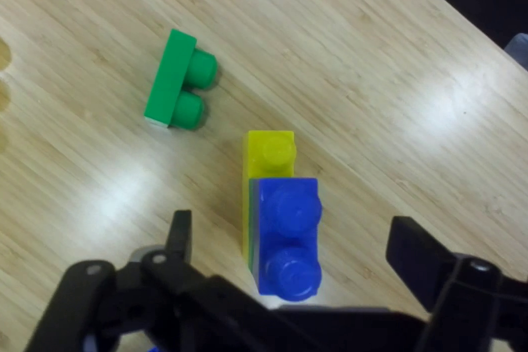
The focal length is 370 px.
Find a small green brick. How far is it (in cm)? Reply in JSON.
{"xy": [188, 69], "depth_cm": 25.9}
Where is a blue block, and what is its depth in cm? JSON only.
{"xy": [285, 210], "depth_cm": 19.0}
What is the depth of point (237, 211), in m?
0.293
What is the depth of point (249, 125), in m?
0.289
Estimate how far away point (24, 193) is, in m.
0.286
